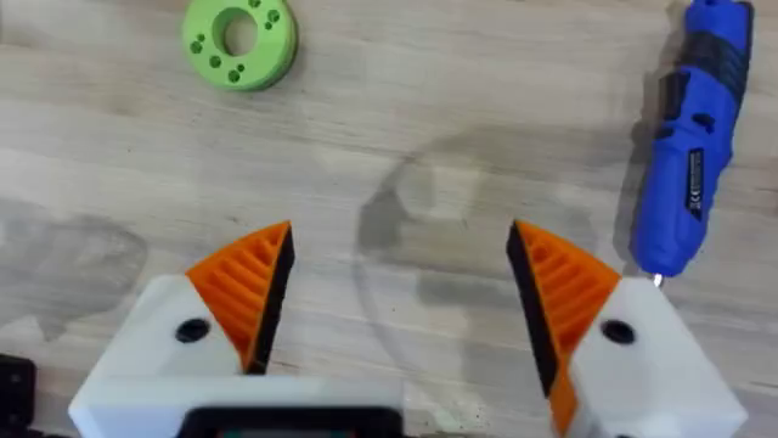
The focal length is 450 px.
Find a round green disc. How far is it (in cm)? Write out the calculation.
Pixel: (249, 71)
Opposite edges: (184, 45), (296, 45)
Span in the image = 296 - 184 = 112 px
Physical span ≈ 9.0 cm
Distance = focal length * physical span / span in the image = 450 * 9.0 / 112 = 36.2 cm
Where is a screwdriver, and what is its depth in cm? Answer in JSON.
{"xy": [703, 85], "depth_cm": 31.7}
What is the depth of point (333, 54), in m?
0.370
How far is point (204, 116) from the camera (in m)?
0.385
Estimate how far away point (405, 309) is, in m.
0.390
